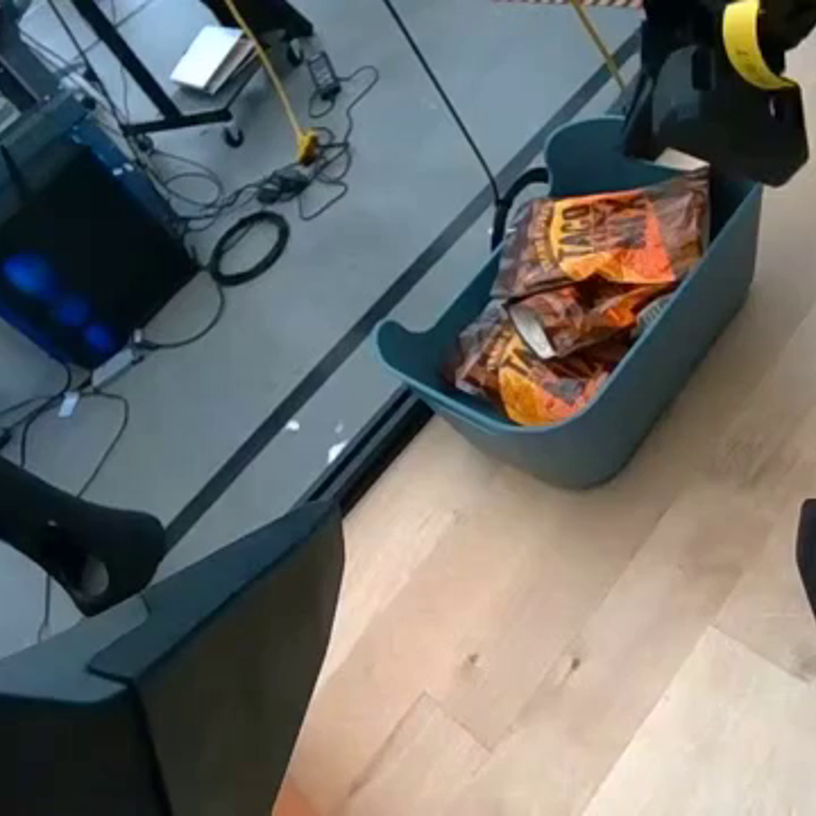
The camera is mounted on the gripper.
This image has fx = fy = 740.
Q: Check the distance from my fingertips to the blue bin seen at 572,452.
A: 237 mm.
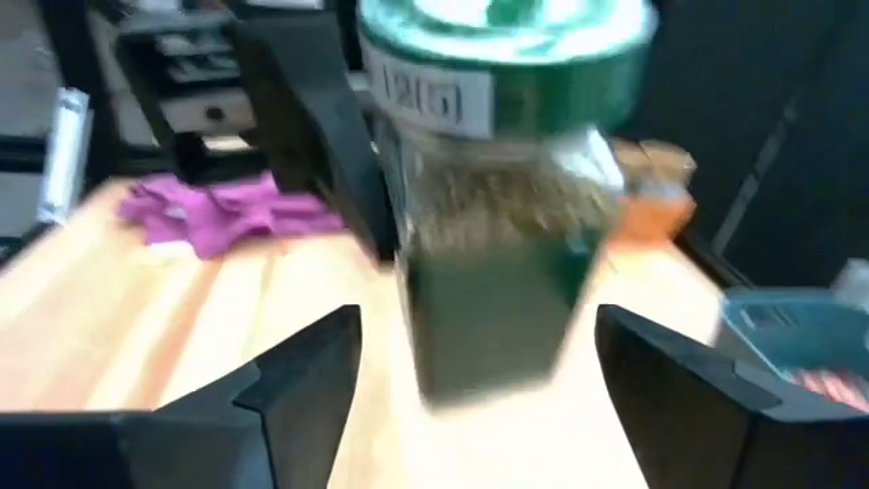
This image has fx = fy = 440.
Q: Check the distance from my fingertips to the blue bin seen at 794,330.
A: 393 mm.
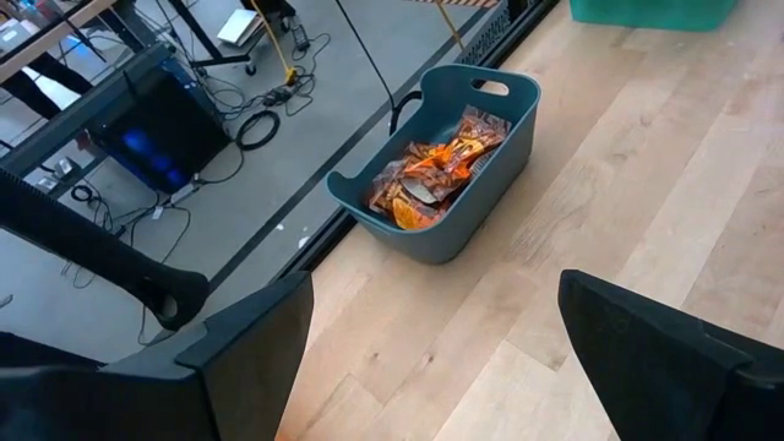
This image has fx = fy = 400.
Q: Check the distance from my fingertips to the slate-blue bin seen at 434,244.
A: 237 mm.
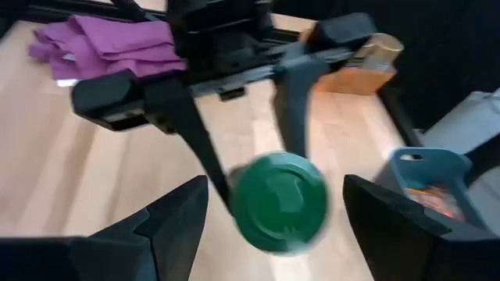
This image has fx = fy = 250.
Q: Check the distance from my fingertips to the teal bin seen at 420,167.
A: 390 mm.
